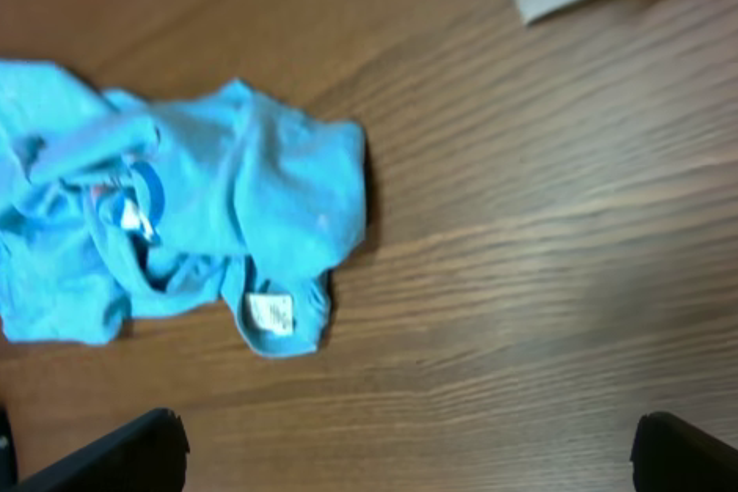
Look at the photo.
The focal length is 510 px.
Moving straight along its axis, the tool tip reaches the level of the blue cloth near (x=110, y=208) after 261 millimetres.
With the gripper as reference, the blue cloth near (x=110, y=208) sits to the left.
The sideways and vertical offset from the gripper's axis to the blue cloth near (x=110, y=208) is 210 millimetres left and 49 millimetres down.
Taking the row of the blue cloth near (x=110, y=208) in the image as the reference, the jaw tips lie below it.
